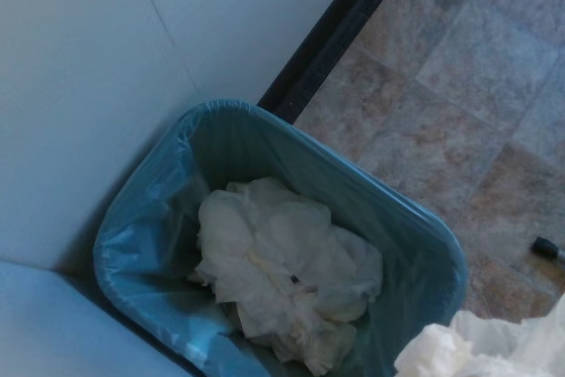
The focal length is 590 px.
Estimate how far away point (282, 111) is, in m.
1.056
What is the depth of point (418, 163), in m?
1.037
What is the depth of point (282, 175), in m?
0.796
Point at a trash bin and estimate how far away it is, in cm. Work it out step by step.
Position in the image: (145, 215)
Opposite edges: (203, 373), (350, 163)
Apparent size = √((350 − 203)² + (373 − 163)²) = 256 px
True size ≈ 26.6 cm
Depth = focal length × true size / apparent size = 590 × 26.6 / 256 = 61.3 cm
